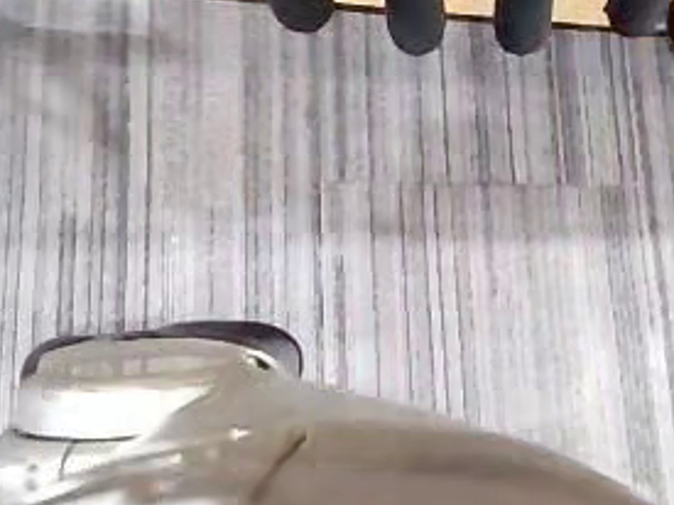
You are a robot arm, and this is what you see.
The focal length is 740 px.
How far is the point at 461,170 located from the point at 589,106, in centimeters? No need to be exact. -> 15
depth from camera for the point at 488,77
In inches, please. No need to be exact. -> 27
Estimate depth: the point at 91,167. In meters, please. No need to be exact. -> 0.62
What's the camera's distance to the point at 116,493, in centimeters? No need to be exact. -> 19
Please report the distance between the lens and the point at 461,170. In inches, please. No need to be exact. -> 26
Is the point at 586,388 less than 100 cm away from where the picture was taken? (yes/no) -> yes
